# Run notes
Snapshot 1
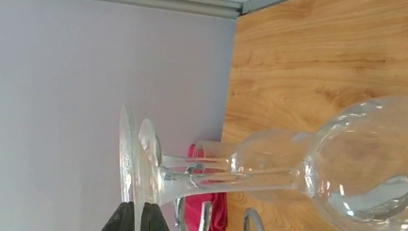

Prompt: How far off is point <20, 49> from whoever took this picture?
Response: 79.7 centimetres

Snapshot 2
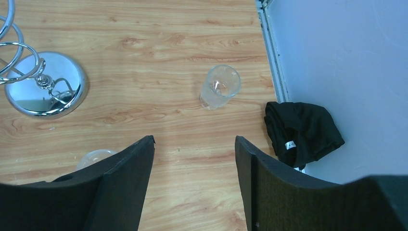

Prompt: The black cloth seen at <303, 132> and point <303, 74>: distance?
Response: 17.2 centimetres

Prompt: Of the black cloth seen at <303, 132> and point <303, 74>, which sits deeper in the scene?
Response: point <303, 74>

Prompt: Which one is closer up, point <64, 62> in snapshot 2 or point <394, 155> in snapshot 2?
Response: point <394, 155> in snapshot 2

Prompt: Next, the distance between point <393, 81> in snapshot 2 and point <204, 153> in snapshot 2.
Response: 36.3 centimetres

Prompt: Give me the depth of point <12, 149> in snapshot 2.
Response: 39.2 centimetres

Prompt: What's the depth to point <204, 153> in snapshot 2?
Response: 46.7 centimetres

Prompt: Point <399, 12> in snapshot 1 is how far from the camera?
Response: 42.4 centimetres

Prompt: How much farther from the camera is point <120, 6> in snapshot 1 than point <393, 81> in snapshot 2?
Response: 50.3 centimetres

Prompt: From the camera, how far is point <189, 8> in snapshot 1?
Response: 87.0 centimetres

